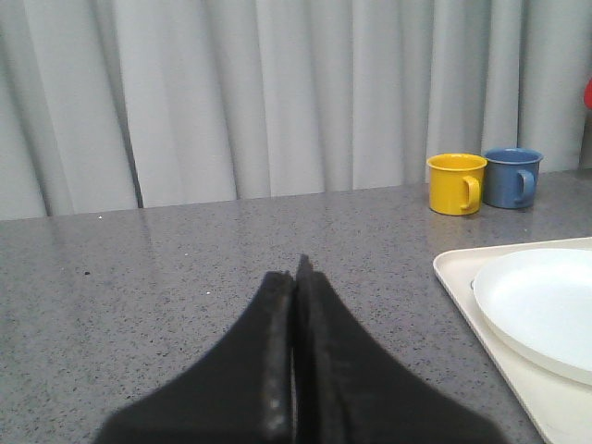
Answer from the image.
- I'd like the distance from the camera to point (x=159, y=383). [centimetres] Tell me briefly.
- Seen from the camera, point (x=159, y=383) lies at a depth of 36.3 centimetres.
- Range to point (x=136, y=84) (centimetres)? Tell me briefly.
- From where the picture was taken, point (x=136, y=84) is about 67.6 centimetres away.
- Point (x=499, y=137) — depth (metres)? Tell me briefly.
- Relative to the camera, point (x=499, y=137) sits at a depth of 0.737 metres.
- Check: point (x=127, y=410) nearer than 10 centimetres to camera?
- Yes
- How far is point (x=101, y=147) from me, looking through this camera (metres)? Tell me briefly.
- From the lens, point (x=101, y=147) is about 0.708 metres away.
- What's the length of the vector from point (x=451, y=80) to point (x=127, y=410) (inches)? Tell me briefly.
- The Euclidean distance from point (x=451, y=80) to point (x=127, y=410) measures 28.6 inches.
